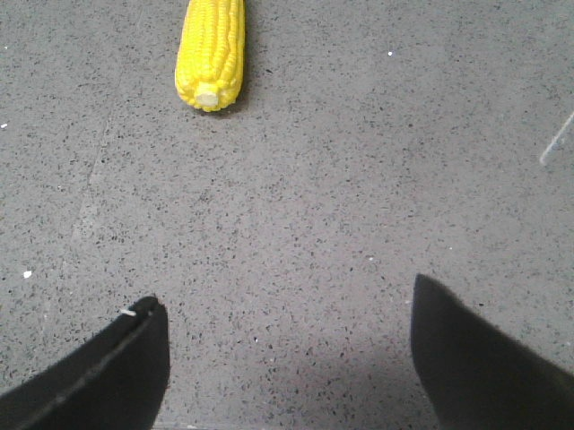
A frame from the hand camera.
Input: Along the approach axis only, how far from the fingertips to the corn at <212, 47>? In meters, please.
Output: 0.245 m
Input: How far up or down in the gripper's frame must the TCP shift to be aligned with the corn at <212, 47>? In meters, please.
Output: up: 0.065 m
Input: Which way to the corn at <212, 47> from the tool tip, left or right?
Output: left
